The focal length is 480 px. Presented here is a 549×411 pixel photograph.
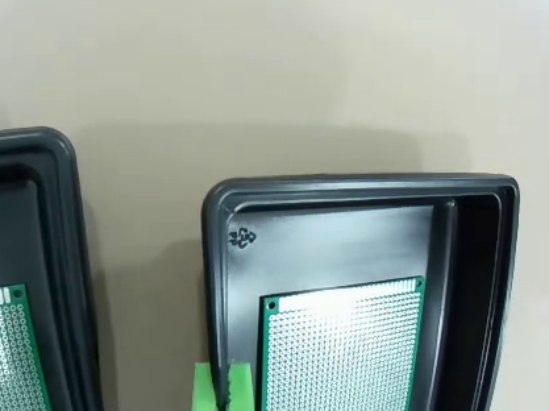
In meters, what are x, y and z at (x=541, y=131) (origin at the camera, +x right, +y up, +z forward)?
(0.159, 0.047, 0.249)

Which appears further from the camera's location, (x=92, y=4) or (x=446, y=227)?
(x=446, y=227)

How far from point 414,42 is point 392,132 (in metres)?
0.045

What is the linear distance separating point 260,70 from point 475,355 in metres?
0.143

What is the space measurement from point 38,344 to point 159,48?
11.4 centimetres

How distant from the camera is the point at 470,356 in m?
0.179

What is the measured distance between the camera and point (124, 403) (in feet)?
0.533

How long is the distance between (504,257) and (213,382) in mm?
121

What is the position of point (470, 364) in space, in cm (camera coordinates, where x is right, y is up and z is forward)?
(8.4, -6.4, 17.9)

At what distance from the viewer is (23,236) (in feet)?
0.469

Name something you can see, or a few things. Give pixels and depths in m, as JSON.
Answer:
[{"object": "BCBs", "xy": [349, 366], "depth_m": 0.176}]

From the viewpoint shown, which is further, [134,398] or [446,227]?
[446,227]

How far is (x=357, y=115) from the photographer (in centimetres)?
19.5

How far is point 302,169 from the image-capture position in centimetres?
18.6

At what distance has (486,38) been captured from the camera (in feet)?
0.742

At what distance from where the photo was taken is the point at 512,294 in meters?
0.247

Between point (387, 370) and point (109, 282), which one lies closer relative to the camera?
point (109, 282)

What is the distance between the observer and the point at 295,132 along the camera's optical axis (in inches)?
7.23
